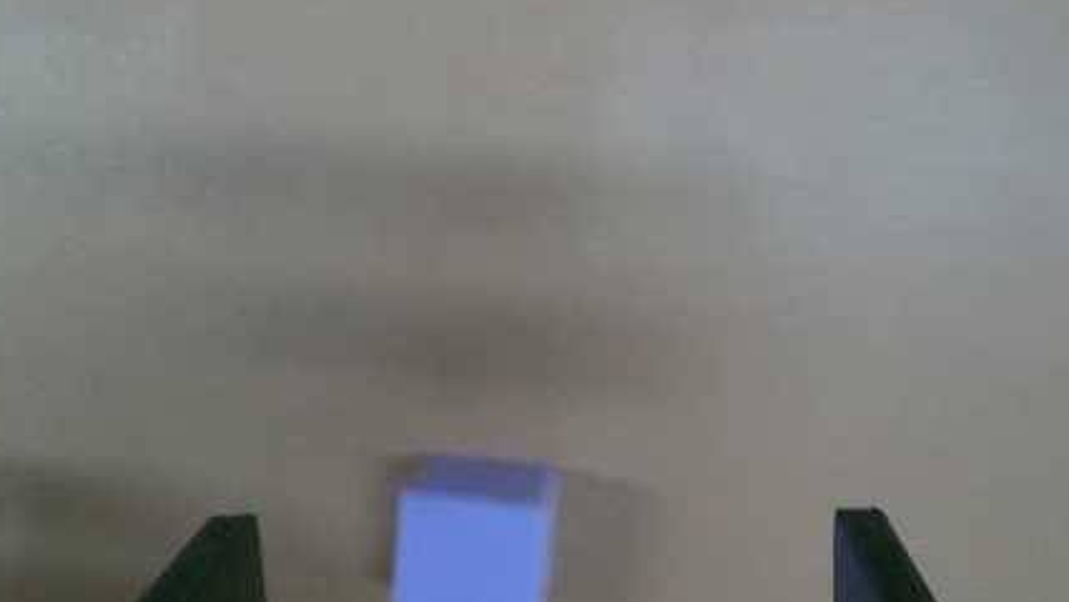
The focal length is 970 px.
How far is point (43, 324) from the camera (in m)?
0.49
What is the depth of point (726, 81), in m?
0.46
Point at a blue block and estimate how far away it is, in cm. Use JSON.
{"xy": [475, 515], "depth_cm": 41.1}
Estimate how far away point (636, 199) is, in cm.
46.7
